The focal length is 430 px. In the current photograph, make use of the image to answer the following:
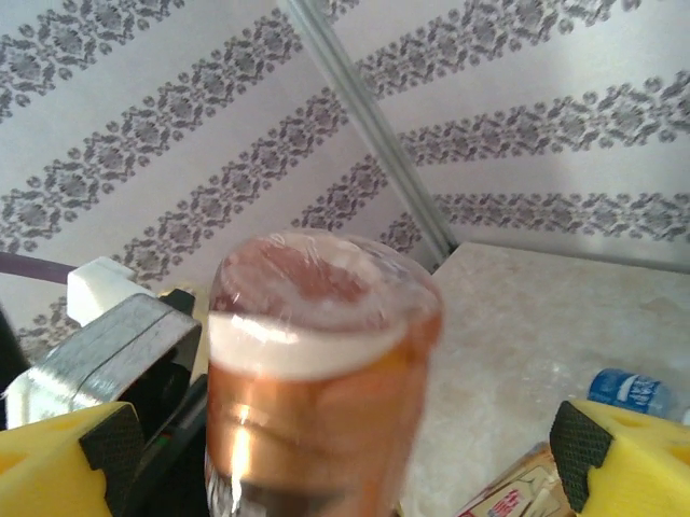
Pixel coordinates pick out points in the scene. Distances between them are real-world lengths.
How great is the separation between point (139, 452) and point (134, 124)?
586 mm

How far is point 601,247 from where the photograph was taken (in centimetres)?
57.4

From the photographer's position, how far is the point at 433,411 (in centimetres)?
54.6

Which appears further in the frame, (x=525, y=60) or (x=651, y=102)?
(x=525, y=60)

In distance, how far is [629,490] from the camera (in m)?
0.07

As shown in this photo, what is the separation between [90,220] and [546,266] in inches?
25.55

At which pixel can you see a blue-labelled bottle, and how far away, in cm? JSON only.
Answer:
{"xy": [636, 389], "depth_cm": 36.4}

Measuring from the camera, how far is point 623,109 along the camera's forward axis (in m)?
0.42

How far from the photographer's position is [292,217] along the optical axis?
705mm

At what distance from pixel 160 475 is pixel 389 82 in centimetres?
63.4

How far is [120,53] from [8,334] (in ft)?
1.70

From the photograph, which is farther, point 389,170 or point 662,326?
point 389,170

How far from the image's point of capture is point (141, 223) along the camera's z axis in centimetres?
59.7

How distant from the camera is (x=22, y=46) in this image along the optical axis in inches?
19.94

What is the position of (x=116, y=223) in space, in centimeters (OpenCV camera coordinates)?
(-31.5, -5.5, 58.2)

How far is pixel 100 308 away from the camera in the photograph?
13.4 cm

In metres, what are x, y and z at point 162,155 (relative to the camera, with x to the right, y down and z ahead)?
(-0.259, -0.152, 0.597)

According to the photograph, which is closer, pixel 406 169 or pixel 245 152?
pixel 245 152
